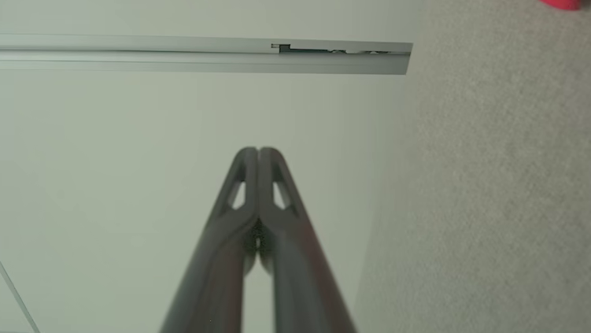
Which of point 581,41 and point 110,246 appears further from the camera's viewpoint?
point 110,246

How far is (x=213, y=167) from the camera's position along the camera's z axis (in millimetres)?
876

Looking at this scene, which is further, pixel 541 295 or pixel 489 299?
pixel 489 299

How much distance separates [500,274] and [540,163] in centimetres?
7.3

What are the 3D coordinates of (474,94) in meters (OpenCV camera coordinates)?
(0.119, -0.049, 0.263)

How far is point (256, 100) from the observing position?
2.531 ft

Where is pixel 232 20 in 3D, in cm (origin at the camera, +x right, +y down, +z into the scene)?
(-11.2, -26.2, 66.5)

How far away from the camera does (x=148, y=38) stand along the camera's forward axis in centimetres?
68.3

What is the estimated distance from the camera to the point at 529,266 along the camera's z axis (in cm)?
21.4

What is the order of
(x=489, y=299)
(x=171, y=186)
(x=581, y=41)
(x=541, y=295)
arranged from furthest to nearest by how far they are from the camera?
(x=171, y=186), (x=489, y=299), (x=541, y=295), (x=581, y=41)

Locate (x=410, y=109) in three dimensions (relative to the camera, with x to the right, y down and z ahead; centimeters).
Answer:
(11.5, -5.9, 39.6)

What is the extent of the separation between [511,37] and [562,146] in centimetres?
7.3

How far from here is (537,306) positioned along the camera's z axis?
8.23 inches

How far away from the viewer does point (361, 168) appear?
2.936ft

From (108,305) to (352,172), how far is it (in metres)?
0.89

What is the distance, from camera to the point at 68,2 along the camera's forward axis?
63.2 cm

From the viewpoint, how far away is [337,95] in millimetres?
773

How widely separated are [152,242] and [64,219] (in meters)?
0.23

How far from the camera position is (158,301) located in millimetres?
1198

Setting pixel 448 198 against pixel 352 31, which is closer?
pixel 448 198

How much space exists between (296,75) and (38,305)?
112.4cm

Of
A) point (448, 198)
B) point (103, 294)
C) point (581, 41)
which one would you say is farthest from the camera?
point (103, 294)

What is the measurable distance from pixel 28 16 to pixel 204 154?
429 millimetres
